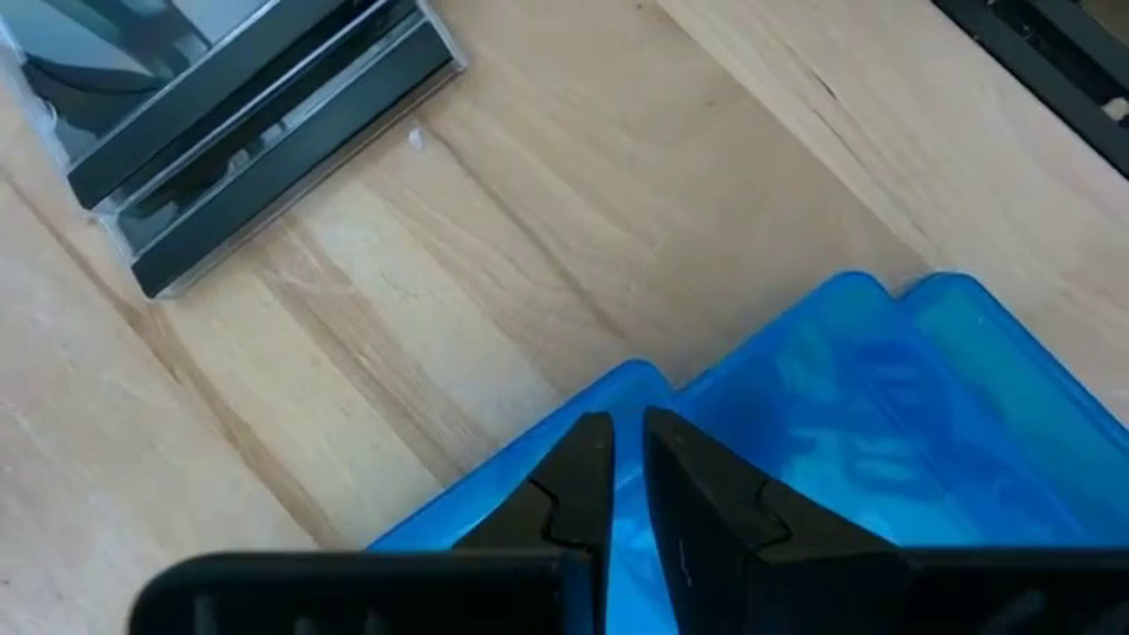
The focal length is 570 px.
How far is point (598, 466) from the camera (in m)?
0.08
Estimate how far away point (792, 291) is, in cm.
14.4
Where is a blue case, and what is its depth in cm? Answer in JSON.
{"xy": [1068, 433], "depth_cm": 12.6}
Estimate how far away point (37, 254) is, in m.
0.19
